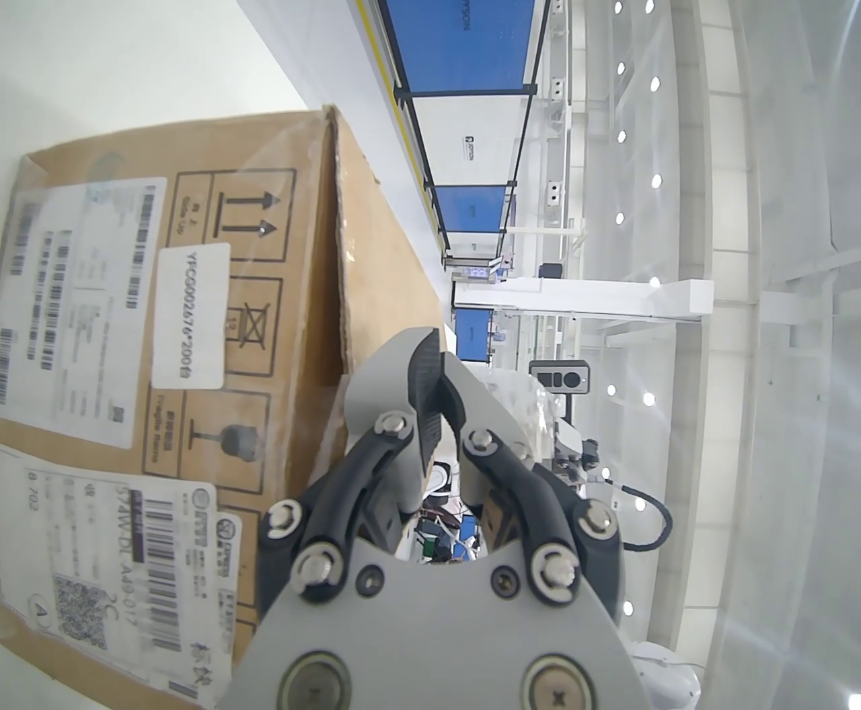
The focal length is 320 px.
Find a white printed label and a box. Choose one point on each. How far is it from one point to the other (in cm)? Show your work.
White printed label: pixel (192, 282), depth: about 11.0 cm
Box: pixel (327, 277), depth: about 11.4 cm
Offset in the image plane: about 4.7 cm
Depth offset = 11.4 - 11.0 = 0.4 cm
Distance = sqrt(offset in the image plane^2 + depth offset^2) = sqrt(4.7^2 + 0.4^2) = 4.7 cm
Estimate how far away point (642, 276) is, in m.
5.238
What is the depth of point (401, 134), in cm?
287.3
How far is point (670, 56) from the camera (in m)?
4.463
